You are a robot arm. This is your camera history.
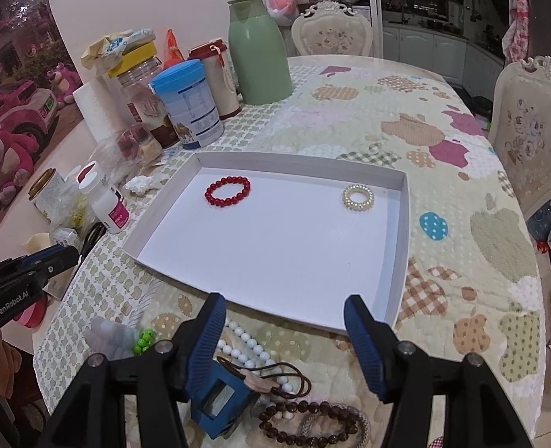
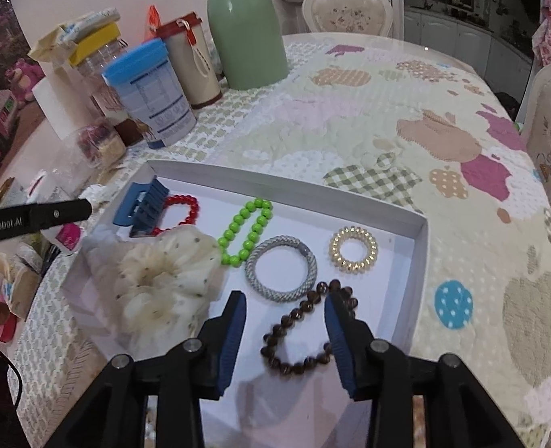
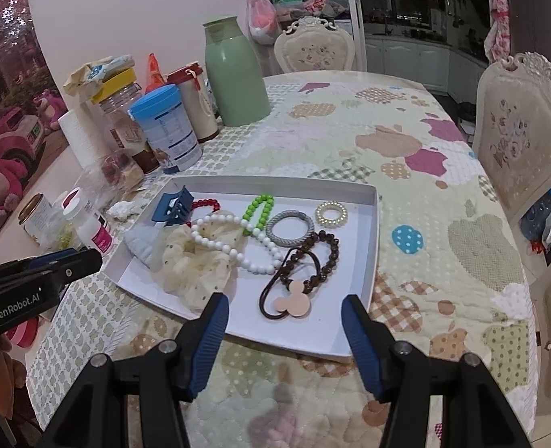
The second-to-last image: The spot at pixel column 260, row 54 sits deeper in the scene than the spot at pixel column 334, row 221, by 0.155 m.
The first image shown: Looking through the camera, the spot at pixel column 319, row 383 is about 0.183 m away.
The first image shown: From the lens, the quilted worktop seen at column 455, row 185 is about 0.289 m away.
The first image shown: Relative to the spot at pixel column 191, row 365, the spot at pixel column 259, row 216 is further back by 0.247 m.
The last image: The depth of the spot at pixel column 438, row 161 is 0.345 m.
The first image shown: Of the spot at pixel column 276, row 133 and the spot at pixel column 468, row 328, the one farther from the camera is the spot at pixel column 276, row 133.
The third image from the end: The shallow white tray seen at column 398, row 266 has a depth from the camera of 0.220 m.
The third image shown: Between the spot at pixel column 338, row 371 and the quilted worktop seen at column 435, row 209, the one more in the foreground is the spot at pixel column 338, row 371.
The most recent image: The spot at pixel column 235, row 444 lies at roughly 0.152 m from the camera.
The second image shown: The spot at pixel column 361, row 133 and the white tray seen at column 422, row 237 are 0.172 m apart.
